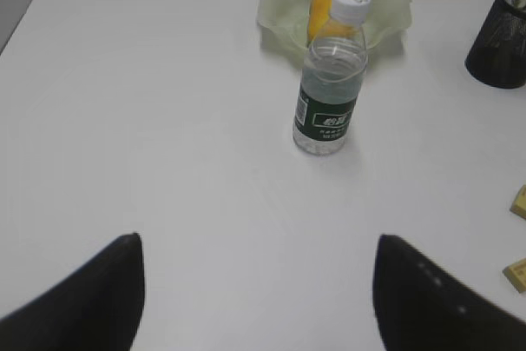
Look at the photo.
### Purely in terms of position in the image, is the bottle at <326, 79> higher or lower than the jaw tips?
In the image, the bottle at <326, 79> appears higher than the jaw tips.

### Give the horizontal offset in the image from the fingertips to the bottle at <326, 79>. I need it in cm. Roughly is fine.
Roughly 7 centimetres right for the bottle at <326, 79>.

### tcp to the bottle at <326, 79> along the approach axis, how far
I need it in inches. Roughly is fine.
11 inches along the approach axis.

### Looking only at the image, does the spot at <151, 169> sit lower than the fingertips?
No.

